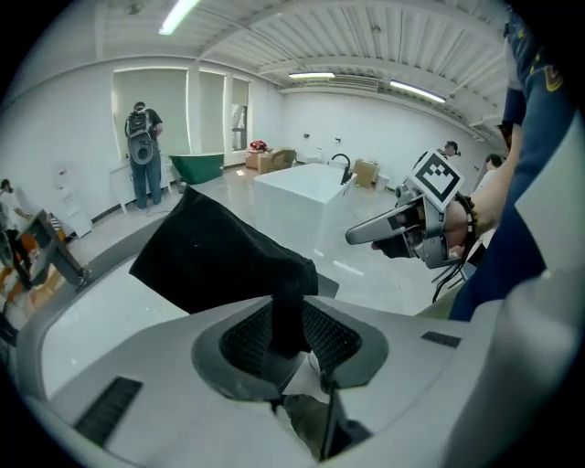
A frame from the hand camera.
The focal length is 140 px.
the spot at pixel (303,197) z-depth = 1.0 meters
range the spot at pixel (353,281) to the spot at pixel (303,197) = 0.8 meters
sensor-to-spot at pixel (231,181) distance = 2.8 meters
